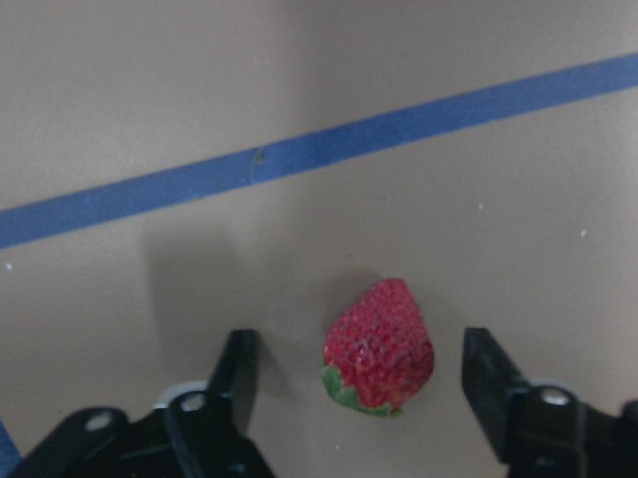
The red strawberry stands 2.8cm high.
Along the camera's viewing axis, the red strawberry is 12.8cm out.
